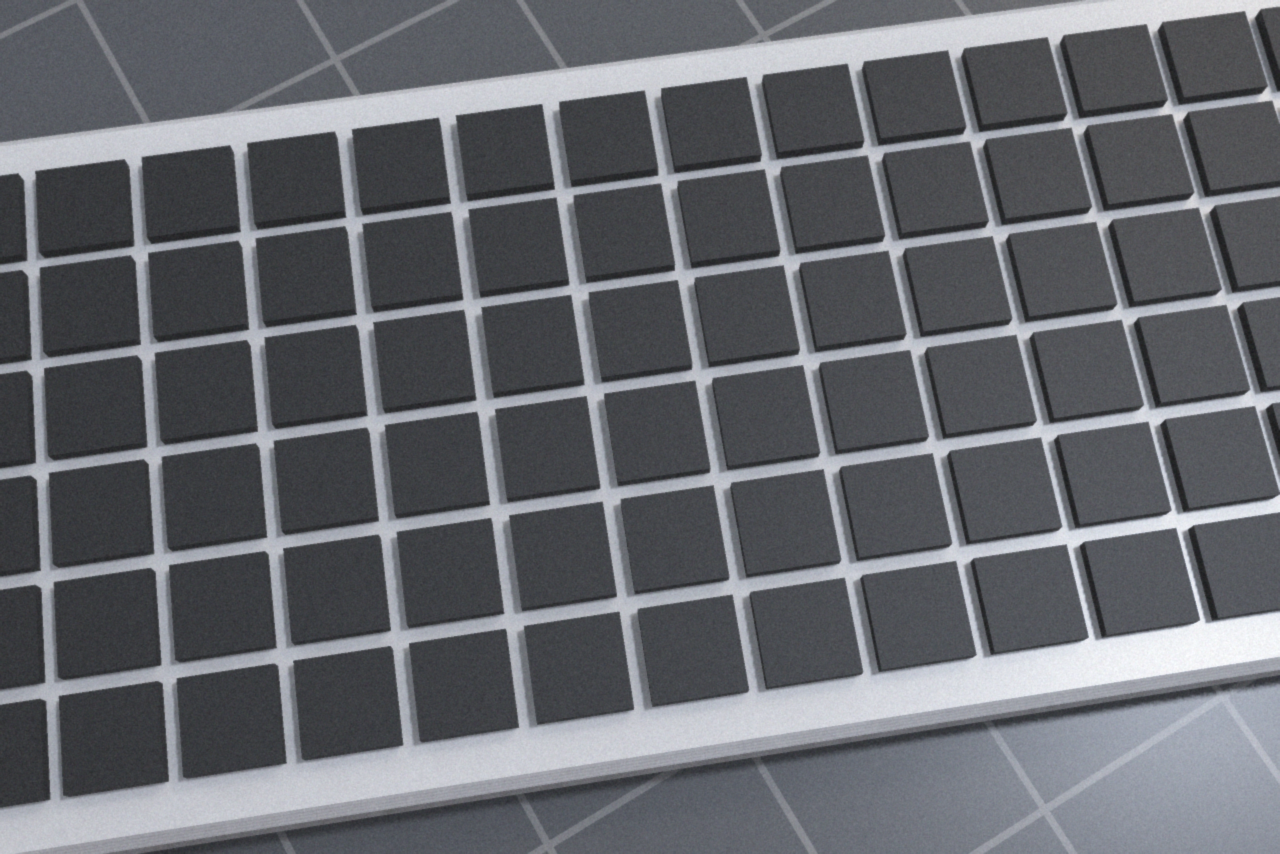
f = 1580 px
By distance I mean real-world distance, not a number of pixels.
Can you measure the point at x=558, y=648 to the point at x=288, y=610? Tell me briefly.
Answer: Looks like 46 millimeters.
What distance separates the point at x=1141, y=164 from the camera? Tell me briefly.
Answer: 287 millimeters.
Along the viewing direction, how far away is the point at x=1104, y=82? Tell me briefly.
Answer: I'd estimate 292 millimeters.
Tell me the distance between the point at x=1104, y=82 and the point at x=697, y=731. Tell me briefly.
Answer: 141 millimeters or so.
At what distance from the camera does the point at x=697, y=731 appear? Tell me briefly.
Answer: About 259 millimeters.
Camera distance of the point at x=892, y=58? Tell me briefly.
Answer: About 293 millimeters from the camera.
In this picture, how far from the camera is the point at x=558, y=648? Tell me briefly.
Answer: Close to 259 millimeters.
